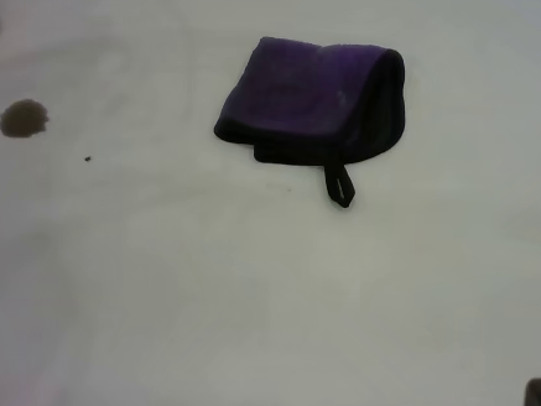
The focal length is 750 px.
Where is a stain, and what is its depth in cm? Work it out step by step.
Position in the image: (25, 119)
Edges: (0, 118), (47, 118)
Span in the image = 47 - 0 = 47 px
Actual span ≈ 3.6 cm
Distance from the camera = focal length · actual span / span in the image = 750 · 3.6 / 47 = 57.4 cm
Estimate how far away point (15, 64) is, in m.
0.61
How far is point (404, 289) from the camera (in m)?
0.51
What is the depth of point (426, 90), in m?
0.60
